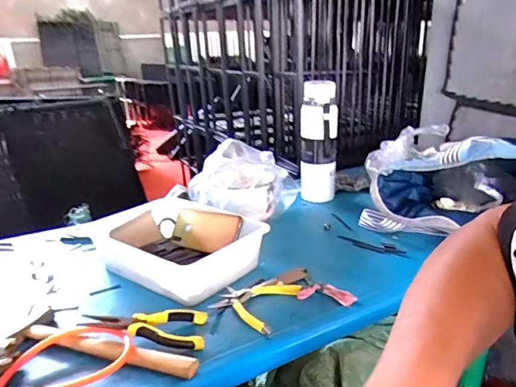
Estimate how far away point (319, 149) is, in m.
1.016
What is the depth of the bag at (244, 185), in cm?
98.4
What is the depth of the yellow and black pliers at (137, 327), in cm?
58.2
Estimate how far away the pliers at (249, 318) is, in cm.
65.5
